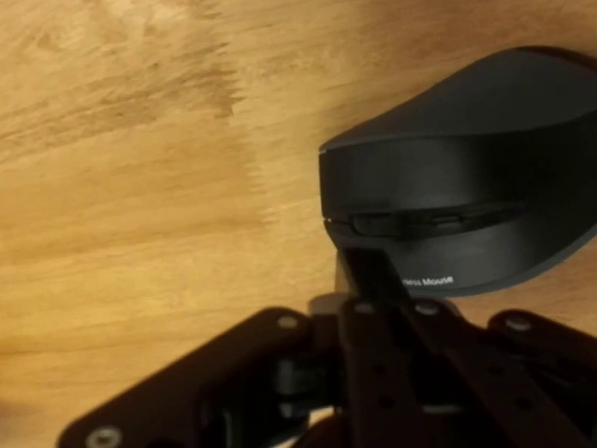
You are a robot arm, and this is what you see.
the wooden tabletop at (101, 251) → the black wireless mouse at (488, 169) length = 16.0 cm.
the surface at (417, 123) z distance from camera = 17.0 cm.
the wooden tabletop at (101, 251) observed depth = 23.4 cm.
the scroll wheel at (376, 226) camera depth = 18.0 cm.
